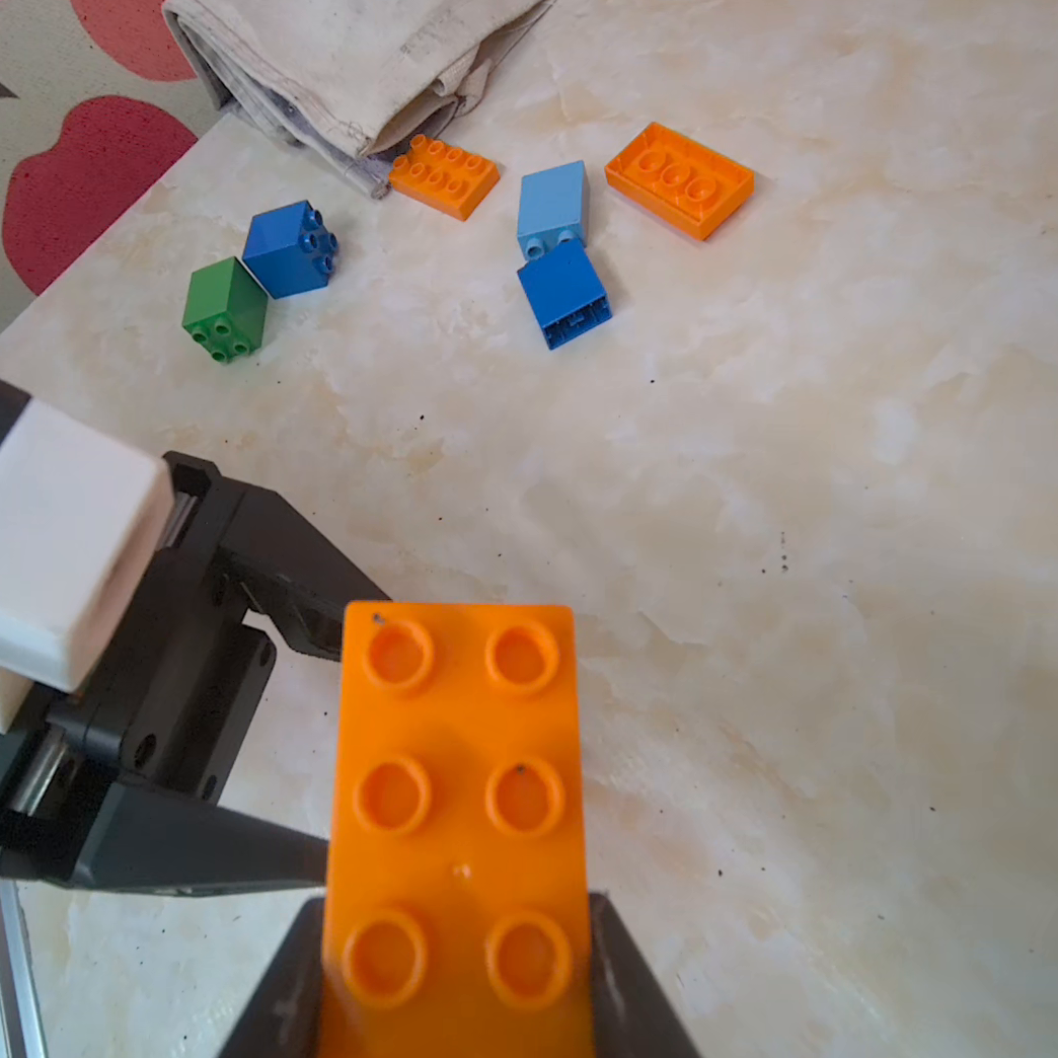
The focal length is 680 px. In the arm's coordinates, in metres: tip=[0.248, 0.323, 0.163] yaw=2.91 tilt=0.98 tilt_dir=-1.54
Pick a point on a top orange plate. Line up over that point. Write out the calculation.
Top orange plate: at (458, 785)
Where the gripper would land: (451, 940)
Gap right in the image ≈ 0.007 m
Gap up in the image ≈ 0.016 m
Image right, in the arm's axes = (cos(yaw), sin(yaw)) = (cos(2.91), sin(2.91)) = (-0.973, 0.230)
Image up, in the arm's axes = (-sin(yaw), cos(yaw)) = (-0.230, -0.973)
Move = gap right × image right + gap up × image up = 0.007 × (-0.973, 0.230) + 0.016 × (-0.230, -0.973) = (-0.010, -0.014) m
Goal = tip + move = (0.248, 0.323) + (-0.010, -0.014) = (0.238, 0.309) m
Length of the move = √((-0.010)² + (-0.014)²) = 0.017 m
Lined up before moving (within 0.02 m)? 0.017 < 0.02, so yes
